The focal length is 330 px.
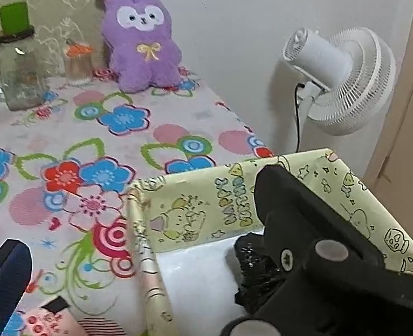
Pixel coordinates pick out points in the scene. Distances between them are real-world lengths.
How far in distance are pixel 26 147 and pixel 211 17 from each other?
51.1cm

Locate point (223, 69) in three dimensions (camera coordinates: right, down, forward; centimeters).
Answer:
(4.7, -24.7, 81.4)

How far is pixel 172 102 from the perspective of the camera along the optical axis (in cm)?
55.8

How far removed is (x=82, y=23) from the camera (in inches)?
23.67

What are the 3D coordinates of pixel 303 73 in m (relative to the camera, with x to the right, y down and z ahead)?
(0.230, -0.216, 0.732)

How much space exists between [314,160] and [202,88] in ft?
1.174

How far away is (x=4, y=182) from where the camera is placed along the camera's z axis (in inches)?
14.54

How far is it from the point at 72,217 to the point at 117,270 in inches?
3.45

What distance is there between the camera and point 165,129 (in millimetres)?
493

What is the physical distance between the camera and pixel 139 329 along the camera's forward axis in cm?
25.1

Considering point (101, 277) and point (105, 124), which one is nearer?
point (101, 277)

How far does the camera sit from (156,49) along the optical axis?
567 mm

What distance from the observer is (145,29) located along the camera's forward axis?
1.830 feet

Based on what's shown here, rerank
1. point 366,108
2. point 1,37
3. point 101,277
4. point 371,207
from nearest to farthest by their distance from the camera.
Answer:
point 371,207
point 101,277
point 1,37
point 366,108

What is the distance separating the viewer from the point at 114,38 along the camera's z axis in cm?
55.9

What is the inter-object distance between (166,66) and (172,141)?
18.8cm

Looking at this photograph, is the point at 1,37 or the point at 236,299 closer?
the point at 236,299

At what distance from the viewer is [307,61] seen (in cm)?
69.7

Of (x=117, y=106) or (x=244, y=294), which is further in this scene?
(x=117, y=106)

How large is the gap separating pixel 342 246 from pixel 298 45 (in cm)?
72.3

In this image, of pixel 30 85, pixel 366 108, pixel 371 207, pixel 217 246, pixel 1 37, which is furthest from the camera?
pixel 366 108

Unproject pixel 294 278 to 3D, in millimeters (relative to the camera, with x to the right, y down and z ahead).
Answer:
(18, 23, 64)

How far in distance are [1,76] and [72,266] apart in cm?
37.2
